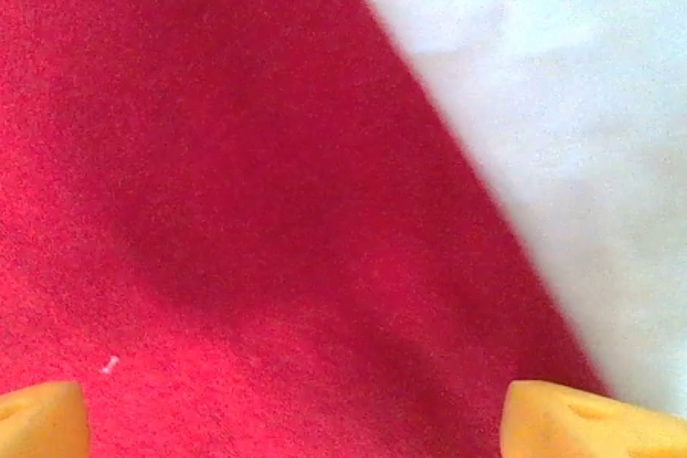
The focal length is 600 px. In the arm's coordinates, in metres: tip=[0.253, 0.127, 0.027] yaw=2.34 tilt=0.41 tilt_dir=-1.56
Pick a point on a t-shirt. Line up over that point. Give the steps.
T-shirt: at (110, 118)
Spot straight below the gripper: (326, 359)
Offset right in the image ≈ -0.042 m
Offset up in the image ≈ 0.044 m
Image right, in the arm's axes = (cos(yaw), sin(yaw)) = (cos(2.34), sin(2.34)) = (-0.696, 0.718)
Image up, in the arm's axes = (-sin(yaw), cos(yaw)) = (-0.718, -0.696)
Move = offset right * image right + offset up * image up = -0.042 * (-0.696, 0.718) + 0.044 * (-0.718, -0.696) = (-0.002, -0.061) m
Target = tip + move = (0.253, 0.127) + (-0.002, -0.061) = (0.251, 0.066) m
Length of the move = sqrt((-0.002)^2 + (-0.061)^2) = 0.061 m
Already lined up (within 0.02 m)? 0.061 >= 0.02, so no
